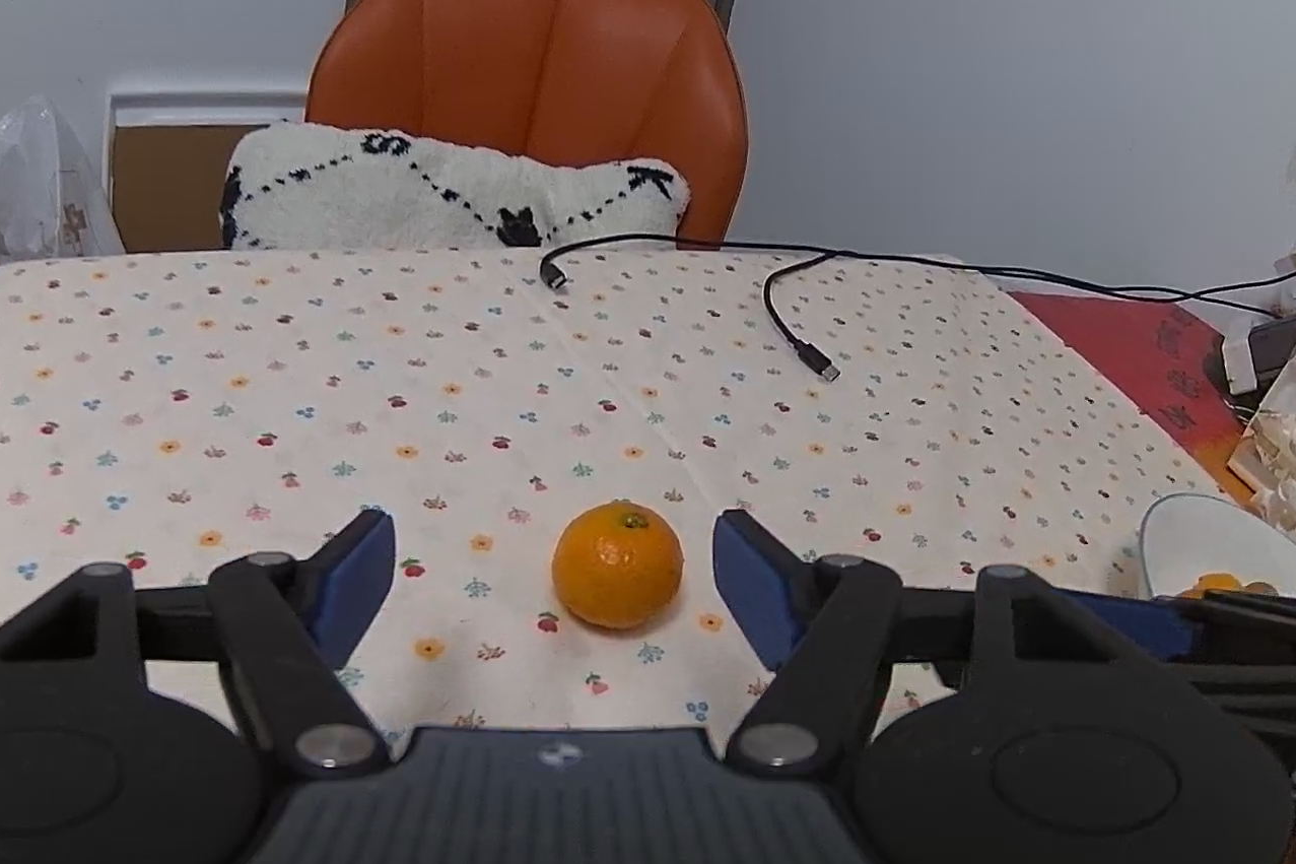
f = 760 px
Between the orange at (618,562) and the white plate at (1194,535), the one more in the foreground is the orange.
To grasp the orange at (618,562), the gripper must open about 4 centimetres.
